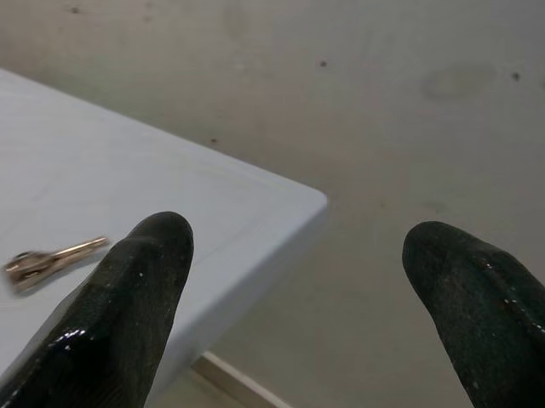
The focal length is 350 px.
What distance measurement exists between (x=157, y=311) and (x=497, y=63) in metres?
0.48

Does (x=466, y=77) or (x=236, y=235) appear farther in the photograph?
(x=466, y=77)

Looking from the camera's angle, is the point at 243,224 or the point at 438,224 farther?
the point at 243,224

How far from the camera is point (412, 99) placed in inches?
18.34

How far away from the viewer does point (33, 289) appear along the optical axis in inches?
7.42

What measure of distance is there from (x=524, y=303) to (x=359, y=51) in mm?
491

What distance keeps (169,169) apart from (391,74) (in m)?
0.33

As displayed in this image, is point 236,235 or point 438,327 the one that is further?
point 236,235

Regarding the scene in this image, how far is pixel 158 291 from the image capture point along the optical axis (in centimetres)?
7.3

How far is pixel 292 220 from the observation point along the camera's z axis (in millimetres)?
306

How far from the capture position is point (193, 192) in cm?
32.9

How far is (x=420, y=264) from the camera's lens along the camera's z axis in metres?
0.09

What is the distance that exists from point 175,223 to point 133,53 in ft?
2.86

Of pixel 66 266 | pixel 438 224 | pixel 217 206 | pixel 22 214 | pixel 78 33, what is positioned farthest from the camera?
pixel 78 33

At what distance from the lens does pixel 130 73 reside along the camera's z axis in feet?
2.74

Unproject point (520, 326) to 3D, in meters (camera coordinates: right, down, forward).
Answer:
(0.044, 0.022, 0.060)

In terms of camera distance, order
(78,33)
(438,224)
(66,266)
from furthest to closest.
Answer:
(78,33) → (66,266) → (438,224)

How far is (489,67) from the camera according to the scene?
41.0 centimetres

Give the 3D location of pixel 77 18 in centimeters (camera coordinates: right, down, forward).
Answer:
(-50.0, -47.3, 85.5)

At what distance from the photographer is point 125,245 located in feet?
0.24

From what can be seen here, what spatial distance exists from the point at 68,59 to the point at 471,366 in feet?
3.68

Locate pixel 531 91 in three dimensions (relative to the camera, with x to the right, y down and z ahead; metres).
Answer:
(0.300, -0.133, 0.395)

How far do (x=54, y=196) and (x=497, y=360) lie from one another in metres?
0.32
